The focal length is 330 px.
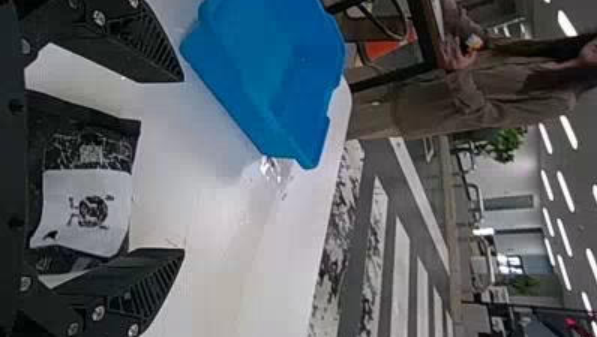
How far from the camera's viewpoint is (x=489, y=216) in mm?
6194

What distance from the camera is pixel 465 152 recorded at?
5.804m

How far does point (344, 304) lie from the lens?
208.5 cm

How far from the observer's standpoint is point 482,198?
6204mm
